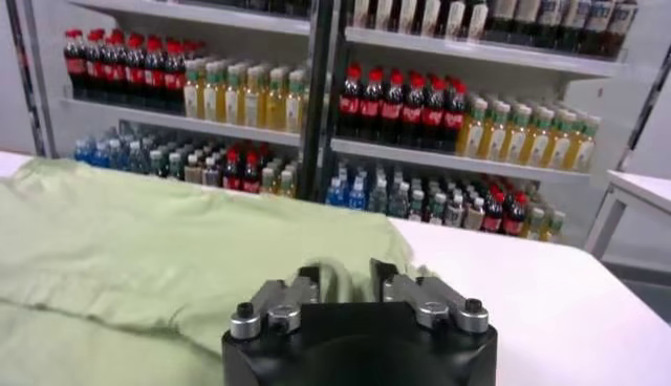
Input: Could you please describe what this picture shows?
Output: A robot gripper is holding a pale green piece of fabric on a white table, with shelves of bottled drinks in the background.
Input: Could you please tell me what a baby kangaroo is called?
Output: A joey
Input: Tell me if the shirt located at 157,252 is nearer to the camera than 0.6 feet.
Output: No
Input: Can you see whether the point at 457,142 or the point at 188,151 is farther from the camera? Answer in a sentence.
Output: Of the point at 457,142 and the point at 188,151, the more distant from the viewpoint is the point at 188,151.
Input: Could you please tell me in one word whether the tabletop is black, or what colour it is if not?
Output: White
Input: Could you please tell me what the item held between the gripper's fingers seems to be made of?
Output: It seems to be made of soft fabric.
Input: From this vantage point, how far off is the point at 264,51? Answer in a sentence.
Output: The distance from the camera to the point at 264,51 is 4.6 feet.
